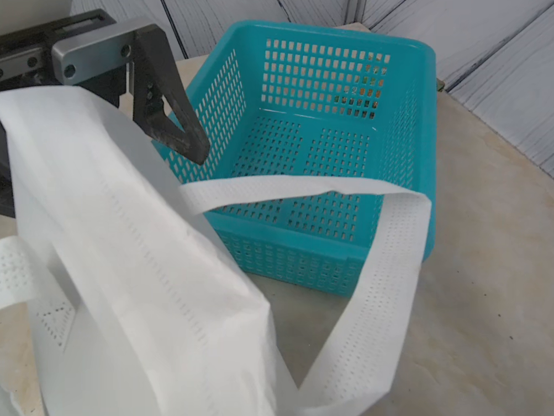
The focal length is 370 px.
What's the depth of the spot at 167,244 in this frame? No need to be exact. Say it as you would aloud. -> Twelve centimetres
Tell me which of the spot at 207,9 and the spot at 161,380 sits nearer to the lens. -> The spot at 161,380
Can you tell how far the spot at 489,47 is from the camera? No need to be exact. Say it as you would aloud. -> Fifty-seven centimetres
